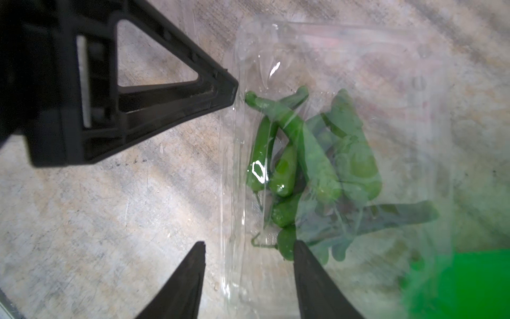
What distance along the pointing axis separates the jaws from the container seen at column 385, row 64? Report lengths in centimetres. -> 13.7 centimetres
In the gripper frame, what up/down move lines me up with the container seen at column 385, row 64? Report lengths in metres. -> Up 0.082 metres
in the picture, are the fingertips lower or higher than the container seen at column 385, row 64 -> Lower
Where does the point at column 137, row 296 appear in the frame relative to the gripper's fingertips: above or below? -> Below
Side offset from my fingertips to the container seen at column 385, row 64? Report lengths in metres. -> Right 0.137 metres
